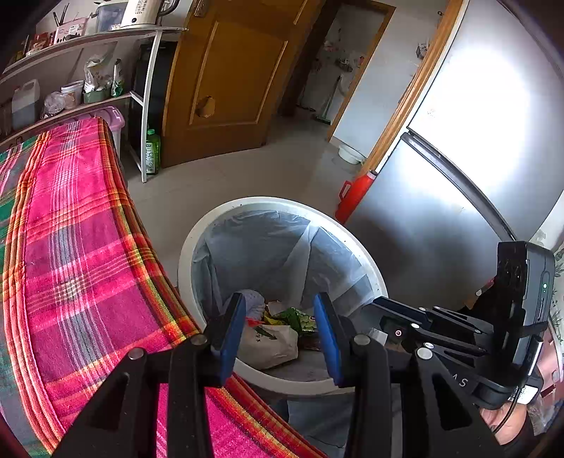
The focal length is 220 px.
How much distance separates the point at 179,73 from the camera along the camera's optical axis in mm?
657

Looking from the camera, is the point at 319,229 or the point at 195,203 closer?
the point at 319,229

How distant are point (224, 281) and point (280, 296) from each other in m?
0.118

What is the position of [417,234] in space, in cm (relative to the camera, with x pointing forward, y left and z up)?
(52.0, -38.9, 2.1)

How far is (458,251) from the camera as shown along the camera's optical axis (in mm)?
436

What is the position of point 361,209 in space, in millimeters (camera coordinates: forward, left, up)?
(634, -255, 102)

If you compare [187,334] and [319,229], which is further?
[319,229]

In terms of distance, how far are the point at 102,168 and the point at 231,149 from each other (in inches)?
48.61

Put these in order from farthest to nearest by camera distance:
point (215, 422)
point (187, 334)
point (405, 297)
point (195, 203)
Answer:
point (195, 203)
point (405, 297)
point (187, 334)
point (215, 422)

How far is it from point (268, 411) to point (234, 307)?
0.065 meters

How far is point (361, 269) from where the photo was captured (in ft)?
0.923

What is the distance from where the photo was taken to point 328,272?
0.330 meters

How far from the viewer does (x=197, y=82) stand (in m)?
0.758

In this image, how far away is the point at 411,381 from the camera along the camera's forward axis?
5.8cm

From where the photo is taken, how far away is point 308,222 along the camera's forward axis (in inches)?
12.25

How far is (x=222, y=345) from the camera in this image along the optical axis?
75 millimetres

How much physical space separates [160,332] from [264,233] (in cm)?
22.5

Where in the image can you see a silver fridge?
[458, 158]
